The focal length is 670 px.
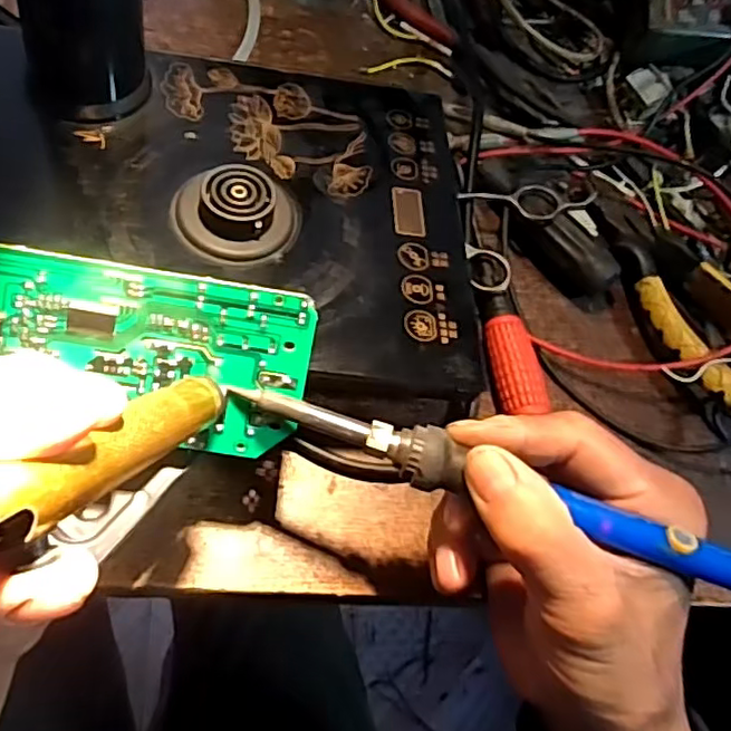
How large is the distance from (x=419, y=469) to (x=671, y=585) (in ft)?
0.304

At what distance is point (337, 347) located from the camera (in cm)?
29.4

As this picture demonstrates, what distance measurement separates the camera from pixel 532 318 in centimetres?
37.6

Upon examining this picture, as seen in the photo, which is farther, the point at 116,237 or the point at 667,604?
the point at 116,237

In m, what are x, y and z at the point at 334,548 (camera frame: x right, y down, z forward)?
(-0.015, 0.080, 0.306)

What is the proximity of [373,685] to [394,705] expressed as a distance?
0.040m

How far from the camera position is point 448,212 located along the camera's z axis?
1.153 ft

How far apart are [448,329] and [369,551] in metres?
0.105

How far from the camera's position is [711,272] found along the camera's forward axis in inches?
15.02

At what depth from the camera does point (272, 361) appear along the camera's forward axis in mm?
261

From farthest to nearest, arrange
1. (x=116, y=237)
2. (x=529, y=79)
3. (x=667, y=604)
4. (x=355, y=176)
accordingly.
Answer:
(x=529, y=79), (x=355, y=176), (x=116, y=237), (x=667, y=604)

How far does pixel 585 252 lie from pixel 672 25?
18.0 cm

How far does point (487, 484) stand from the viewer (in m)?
0.236

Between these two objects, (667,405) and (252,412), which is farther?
(667,405)

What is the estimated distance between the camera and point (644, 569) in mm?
248

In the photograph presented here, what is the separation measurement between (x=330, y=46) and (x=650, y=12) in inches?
8.06

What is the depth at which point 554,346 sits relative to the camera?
367mm

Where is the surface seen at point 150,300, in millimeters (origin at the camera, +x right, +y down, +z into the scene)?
(-83, -25, 248)

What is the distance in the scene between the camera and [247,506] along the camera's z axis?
305 millimetres

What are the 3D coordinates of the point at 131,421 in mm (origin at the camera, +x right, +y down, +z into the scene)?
(-63, 15, 177)

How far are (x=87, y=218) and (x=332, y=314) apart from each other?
0.121 m

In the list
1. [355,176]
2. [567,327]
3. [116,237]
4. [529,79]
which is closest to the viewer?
[116,237]

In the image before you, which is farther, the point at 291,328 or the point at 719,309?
the point at 719,309
